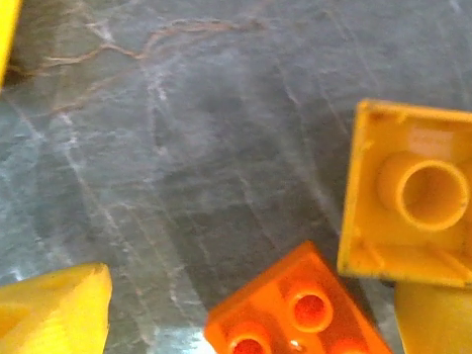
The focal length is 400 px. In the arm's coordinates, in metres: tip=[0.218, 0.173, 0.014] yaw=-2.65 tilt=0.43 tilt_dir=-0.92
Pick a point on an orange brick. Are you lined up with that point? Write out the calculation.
Orange brick: pixel (292, 325)
Going straight down, the gripper lands at: (254, 282)
Offset right in the picture: about 0.009 m
Offset up in the picture: about -0.007 m
Picture right, in the arm's axes = (cos(yaw), sin(yaw)) = (cos(-2.65), sin(-2.65)) = (-0.882, -0.472)
Picture up, in the arm's axes = (-sin(yaw), cos(yaw)) = (0.472, -0.882)
Move = offset right * picture right + offset up * picture up = 0.009 * (-0.882, -0.472) + (-0.007) * (0.472, -0.882) = (-0.011, 0.002) m
Target = tip + move = (0.218, 0.173) + (-0.011, 0.002) = (0.207, 0.175) m
Distance to move = sqrt((-0.011)^2 + 0.002^2) = 0.011 m
Lined up (within 0.02 m)? 0.011 < 0.02, so yes
